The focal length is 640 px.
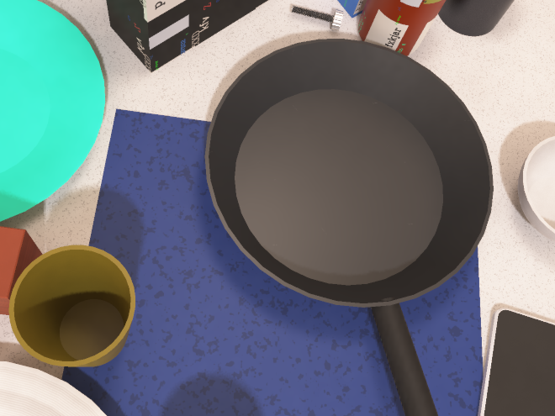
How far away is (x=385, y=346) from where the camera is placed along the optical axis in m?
0.48

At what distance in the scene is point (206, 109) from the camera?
57.3cm

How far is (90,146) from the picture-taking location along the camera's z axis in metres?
0.52

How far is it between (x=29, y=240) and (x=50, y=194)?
56 millimetres

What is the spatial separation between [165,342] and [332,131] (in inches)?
9.27

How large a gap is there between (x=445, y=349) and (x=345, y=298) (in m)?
0.10

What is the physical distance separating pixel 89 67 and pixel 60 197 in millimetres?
117

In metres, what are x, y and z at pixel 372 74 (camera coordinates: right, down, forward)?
(0.086, -0.122, 0.583)

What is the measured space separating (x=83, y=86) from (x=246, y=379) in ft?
0.92

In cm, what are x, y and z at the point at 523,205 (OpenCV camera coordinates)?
(20.9, -0.2, 54.8)

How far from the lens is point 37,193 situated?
502 mm

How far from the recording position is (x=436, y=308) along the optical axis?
536mm

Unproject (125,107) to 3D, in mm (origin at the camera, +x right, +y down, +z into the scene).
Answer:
(-135, -89, 562)

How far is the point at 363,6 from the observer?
623 mm

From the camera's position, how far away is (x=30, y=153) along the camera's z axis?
530 mm

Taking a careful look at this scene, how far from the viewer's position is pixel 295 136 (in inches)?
22.46

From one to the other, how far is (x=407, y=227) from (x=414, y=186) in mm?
40

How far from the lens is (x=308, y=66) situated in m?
0.57
